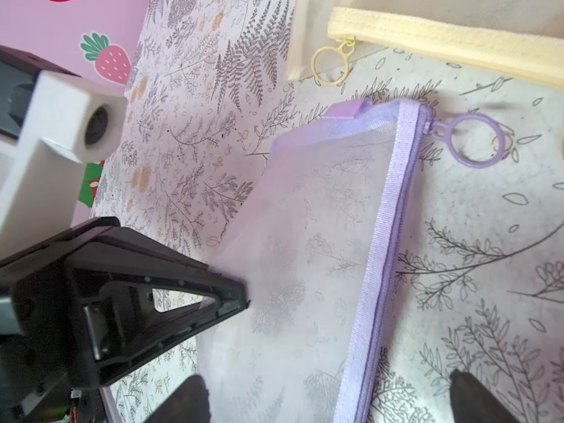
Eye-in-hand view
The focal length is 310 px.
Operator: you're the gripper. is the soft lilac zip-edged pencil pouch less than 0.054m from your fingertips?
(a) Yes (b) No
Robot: b
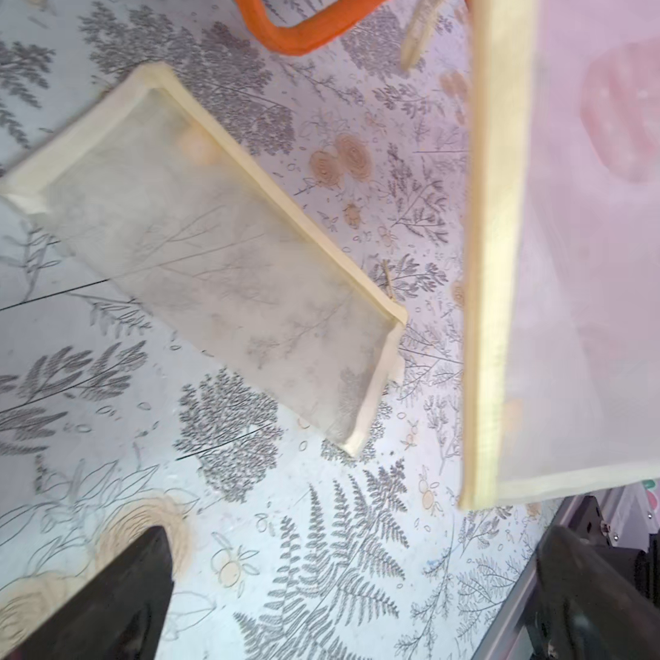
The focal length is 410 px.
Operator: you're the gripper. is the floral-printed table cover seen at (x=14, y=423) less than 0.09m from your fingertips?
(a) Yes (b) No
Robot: b
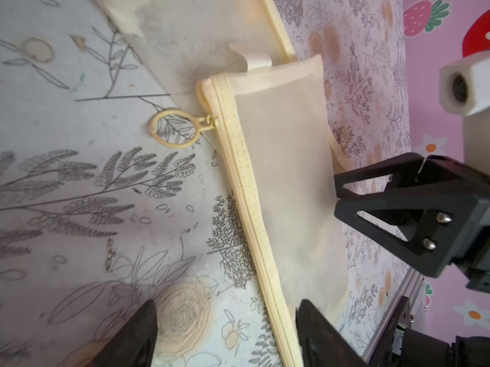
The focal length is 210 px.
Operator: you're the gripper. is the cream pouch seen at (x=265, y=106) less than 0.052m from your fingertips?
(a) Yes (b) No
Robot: b
